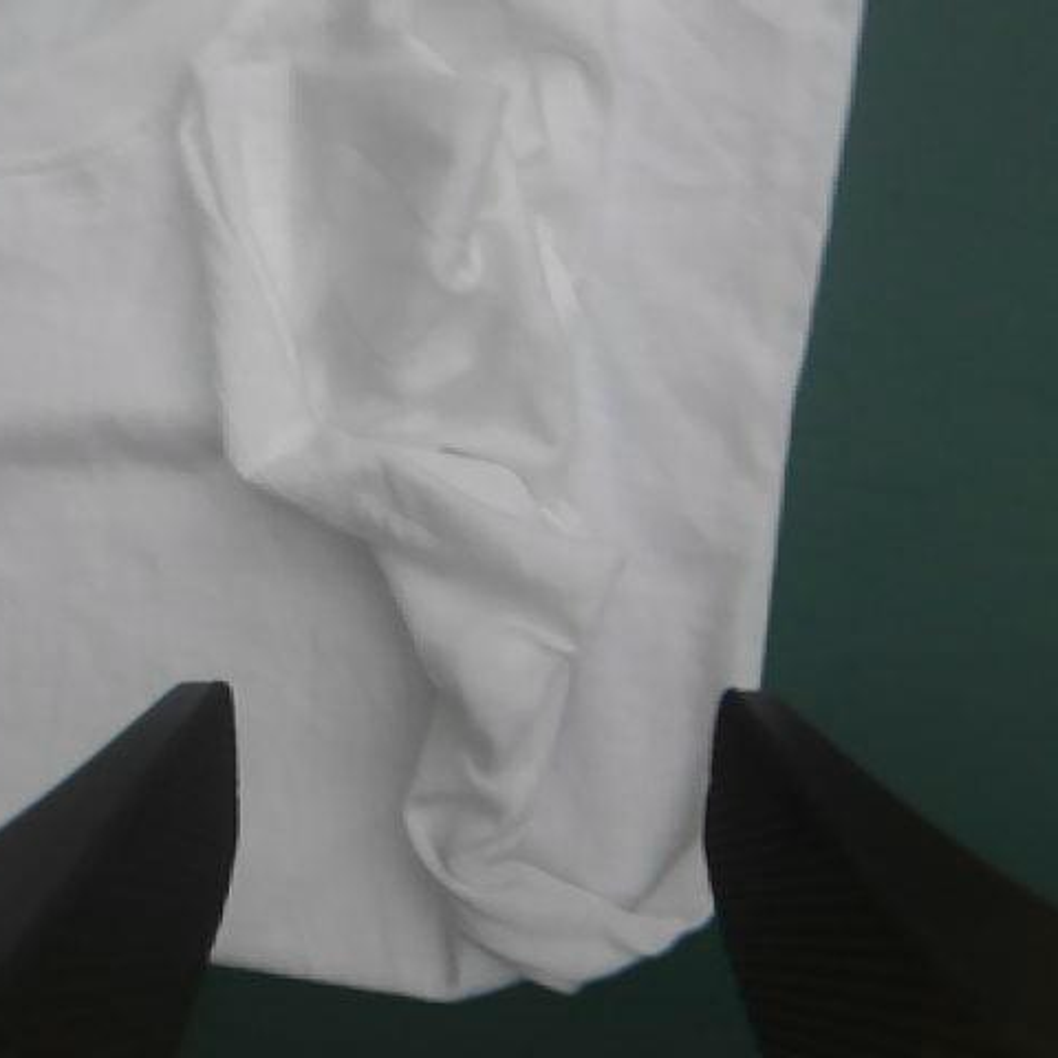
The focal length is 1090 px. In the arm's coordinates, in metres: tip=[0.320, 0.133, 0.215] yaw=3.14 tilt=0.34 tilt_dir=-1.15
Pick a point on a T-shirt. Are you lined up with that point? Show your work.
T-shirt: pixel (318, 353)
Where the gripper would land: (536, 606)
Offset right in the picture ≈ -0.052 m
Offset up in the picture ≈ 0.053 m
Picture right, in the arm's axes = (cos(yaw), sin(yaw)) = (cos(3.14), sin(3.14)) = (-1.000, 0.002)
Picture up, in the arm's axes = (-sin(yaw), cos(yaw)) = (-0.002, -1.000)
Move = offset right × picture right + offset up × picture up = -0.052 × (-1.000, 0.002) + 0.053 × (-0.002, -1.000) = (0.052, -0.053) m
Target = tip + move = (0.320, 0.133) + (0.052, -0.053) = (0.372, 0.080) m
Length of the move = √(0.052² + (-0.053)²) = 0.074 m
Lined up (within 0.02 m)? 0.074 ≥ 0.02, so no
